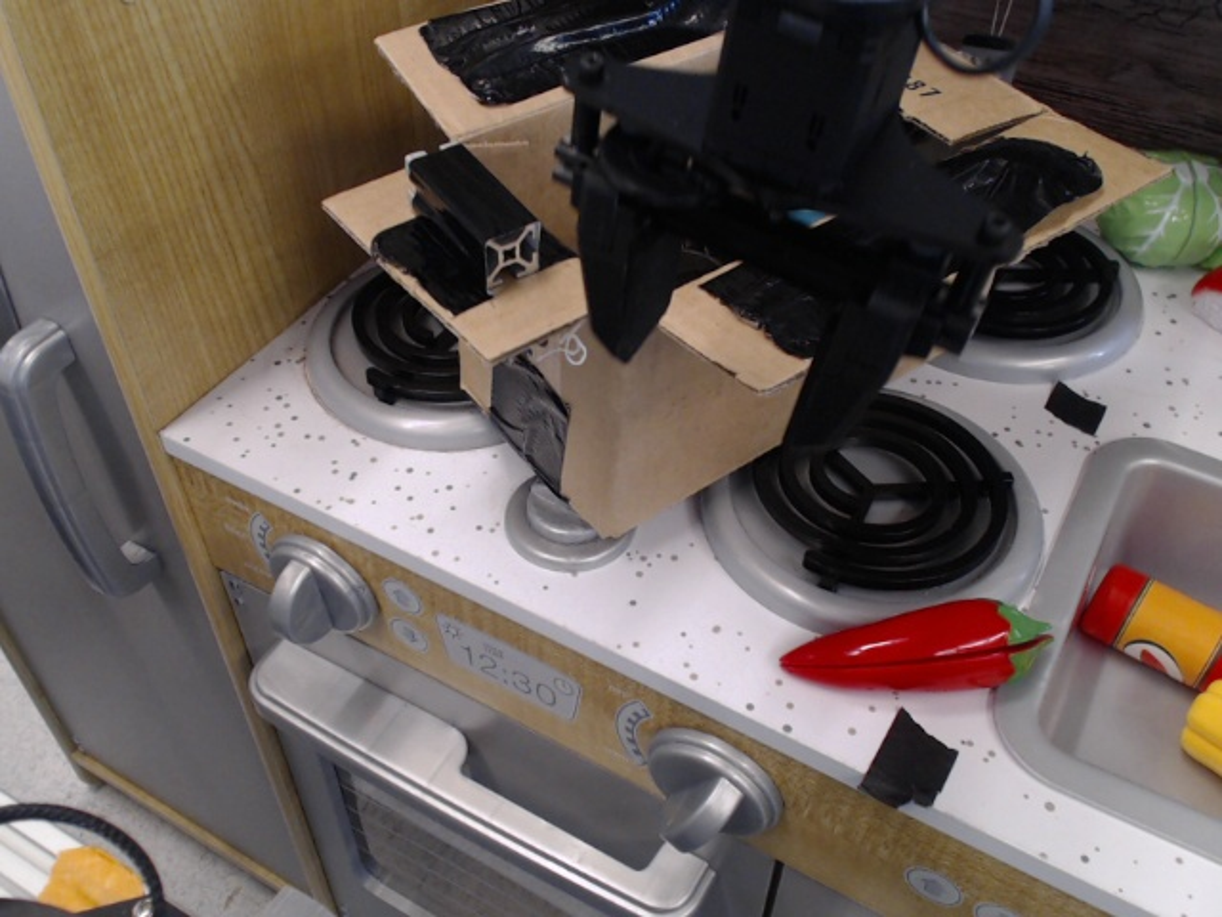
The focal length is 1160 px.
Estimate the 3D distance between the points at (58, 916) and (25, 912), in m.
0.008
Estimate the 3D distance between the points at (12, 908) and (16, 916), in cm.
0.2
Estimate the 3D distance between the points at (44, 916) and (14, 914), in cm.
0.7
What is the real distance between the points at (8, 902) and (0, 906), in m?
0.002
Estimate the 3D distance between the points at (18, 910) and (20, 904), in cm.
0.1
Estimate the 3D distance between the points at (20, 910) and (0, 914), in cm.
0.4
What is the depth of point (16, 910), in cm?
26.2
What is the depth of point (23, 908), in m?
0.262
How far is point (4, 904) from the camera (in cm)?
26.3
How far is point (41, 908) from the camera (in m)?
0.262
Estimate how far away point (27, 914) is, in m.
0.261
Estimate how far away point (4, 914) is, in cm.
26.1
